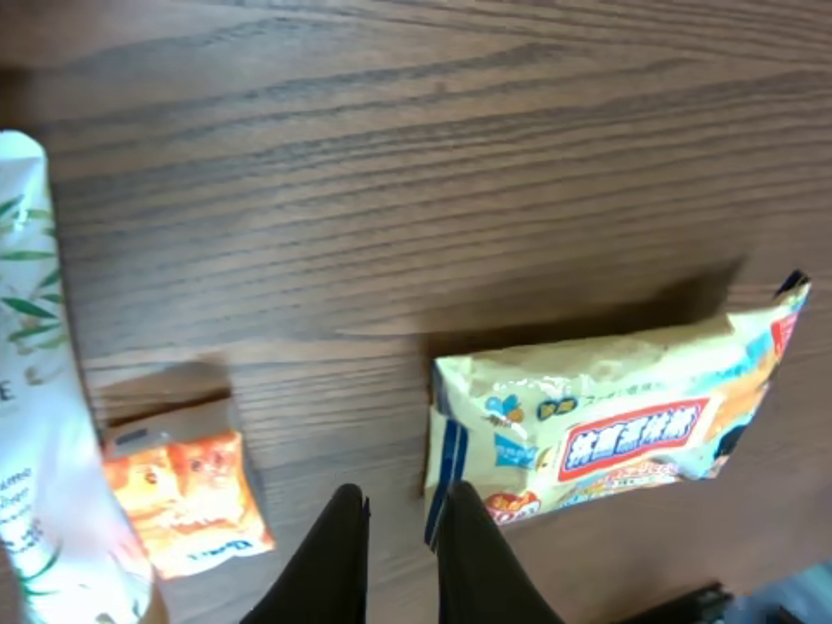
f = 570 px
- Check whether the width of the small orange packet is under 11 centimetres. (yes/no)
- yes
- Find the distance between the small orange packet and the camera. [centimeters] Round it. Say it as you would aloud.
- twenty-two centimetres
